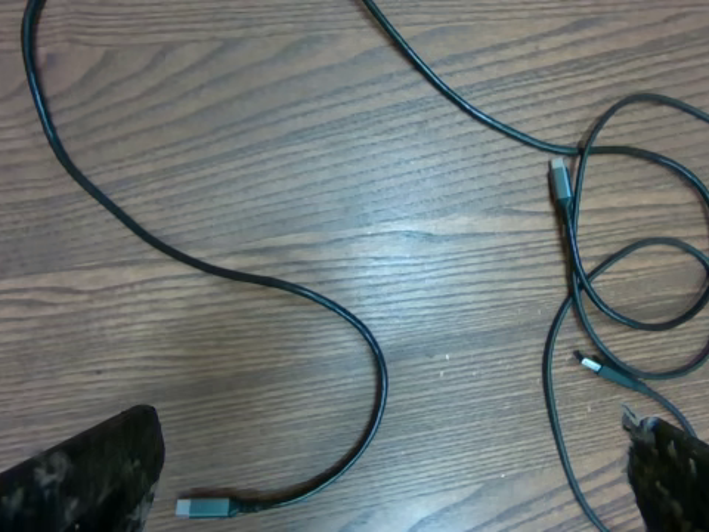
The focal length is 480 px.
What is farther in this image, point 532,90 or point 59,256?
point 532,90

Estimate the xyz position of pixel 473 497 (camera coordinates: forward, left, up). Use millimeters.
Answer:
(284, -72, -140)

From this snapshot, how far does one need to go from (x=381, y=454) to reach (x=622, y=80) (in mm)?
289

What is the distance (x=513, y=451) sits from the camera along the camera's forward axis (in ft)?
0.940

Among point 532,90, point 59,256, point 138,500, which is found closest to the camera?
point 138,500

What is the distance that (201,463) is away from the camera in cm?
27.7

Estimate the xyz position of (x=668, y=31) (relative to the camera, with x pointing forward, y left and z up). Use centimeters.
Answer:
(31.0, -21.8, 16.3)

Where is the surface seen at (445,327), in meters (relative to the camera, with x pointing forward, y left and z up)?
(0.289, -0.056, -0.037)

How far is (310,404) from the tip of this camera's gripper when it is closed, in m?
0.196

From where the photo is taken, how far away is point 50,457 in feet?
0.241

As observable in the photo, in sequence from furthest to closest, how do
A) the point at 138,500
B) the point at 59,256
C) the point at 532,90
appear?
1. the point at 532,90
2. the point at 59,256
3. the point at 138,500

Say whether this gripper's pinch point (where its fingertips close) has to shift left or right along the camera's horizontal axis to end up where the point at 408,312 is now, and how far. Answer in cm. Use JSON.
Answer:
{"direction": "right", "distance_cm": 2.4}

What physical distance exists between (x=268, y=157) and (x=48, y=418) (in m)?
0.187

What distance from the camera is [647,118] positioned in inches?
12.02

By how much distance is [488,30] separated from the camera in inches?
11.94

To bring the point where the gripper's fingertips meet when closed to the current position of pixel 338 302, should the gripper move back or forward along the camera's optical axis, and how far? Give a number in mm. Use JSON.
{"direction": "forward", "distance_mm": 192}

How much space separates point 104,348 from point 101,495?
8.66 inches

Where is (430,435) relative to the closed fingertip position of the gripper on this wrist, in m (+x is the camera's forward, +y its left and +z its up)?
(0.190, -0.037, -0.068)

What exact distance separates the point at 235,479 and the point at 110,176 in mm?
185

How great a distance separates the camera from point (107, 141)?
0.286 metres

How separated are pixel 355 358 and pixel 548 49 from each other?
0.774ft

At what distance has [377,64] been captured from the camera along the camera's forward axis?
0.298 metres

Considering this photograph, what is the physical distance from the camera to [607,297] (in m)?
0.295

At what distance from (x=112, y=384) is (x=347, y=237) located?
0.504 feet

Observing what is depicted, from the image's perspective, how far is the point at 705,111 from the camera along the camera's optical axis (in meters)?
0.308

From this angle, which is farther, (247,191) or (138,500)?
(247,191)
